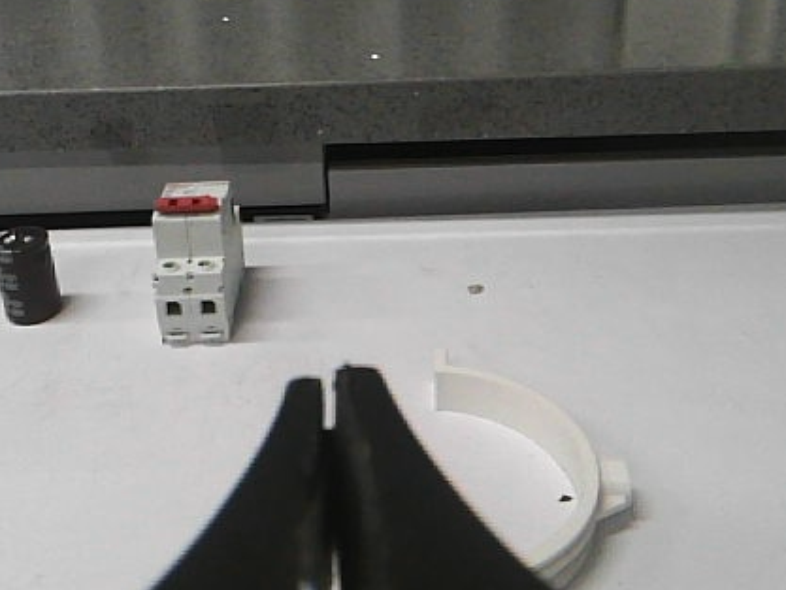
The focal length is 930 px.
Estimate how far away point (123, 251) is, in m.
0.569
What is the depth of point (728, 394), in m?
0.419
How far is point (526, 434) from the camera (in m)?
0.400
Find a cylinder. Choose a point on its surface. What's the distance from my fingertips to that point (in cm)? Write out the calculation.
Where the fingertips would meet: pixel (349, 445), depth ≈ 11.7 cm
Cylinder: pixel (19, 251), depth ≈ 48.4 cm
Forward = object depth - fingertip depth = 48.4 - 11.7 = 36.7 cm
Right of the fingertips ≈ -16.2 cm
Down from the fingertips ≈ 0.0 cm
Distance = √(forward² + right² + down²) = √(36.7² + (-16.2)² + 0.0²) = 40.1 cm
